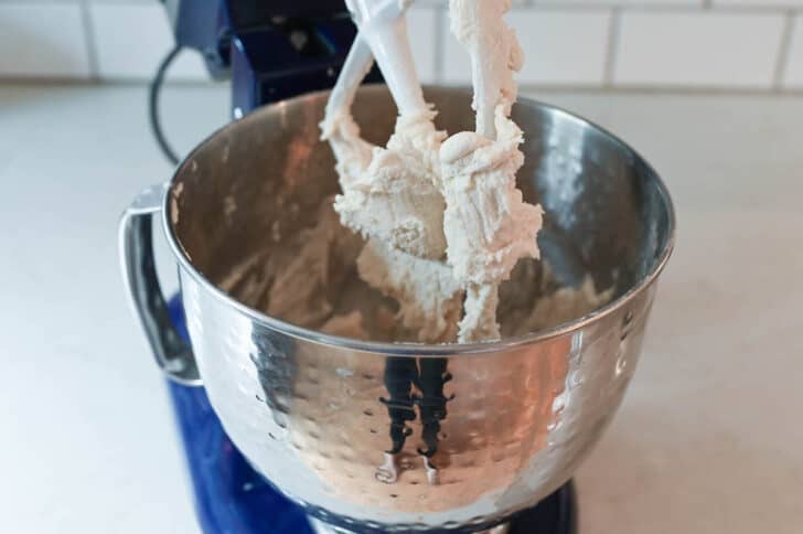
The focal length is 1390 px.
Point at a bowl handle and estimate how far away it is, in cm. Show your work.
Location: (150, 288)
Edge pixels: (132, 202), (174, 381)
Size in pixels = √((174 − 132)² + (381 − 202)²) = 184 px
Real size ≈ 9.3 cm
Depth = focal length × real size ÷ size in pixels = 1390 × 9.3 ÷ 184 = 70.3 cm
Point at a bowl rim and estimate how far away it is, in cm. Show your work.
Location: (421, 349)
Edge pixels: (170, 243), (664, 265)
Size in pixels = √((664 − 170)² + (265 − 243)²) = 494 px
Real size ≈ 20.1 cm
Depth = focal length × real size ÷ size in pixels = 1390 × 20.1 ÷ 494 = 56.6 cm
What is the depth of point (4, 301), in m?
0.810
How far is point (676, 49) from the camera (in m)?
1.023
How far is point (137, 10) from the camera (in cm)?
100.7
